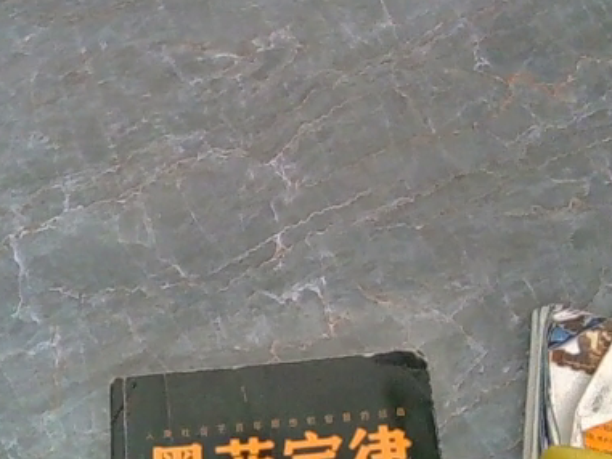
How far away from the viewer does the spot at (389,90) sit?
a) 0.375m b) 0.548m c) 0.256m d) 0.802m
a) 0.375m
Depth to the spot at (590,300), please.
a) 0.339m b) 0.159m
a) 0.339m
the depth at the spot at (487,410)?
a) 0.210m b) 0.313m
b) 0.313m
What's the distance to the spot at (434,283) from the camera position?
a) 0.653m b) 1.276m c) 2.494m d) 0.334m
d) 0.334m
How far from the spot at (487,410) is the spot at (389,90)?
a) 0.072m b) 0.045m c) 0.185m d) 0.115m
c) 0.185m
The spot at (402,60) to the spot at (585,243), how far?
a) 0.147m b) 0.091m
a) 0.147m
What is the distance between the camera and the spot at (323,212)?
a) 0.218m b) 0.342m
b) 0.342m
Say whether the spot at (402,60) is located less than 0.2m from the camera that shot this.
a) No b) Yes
a) No
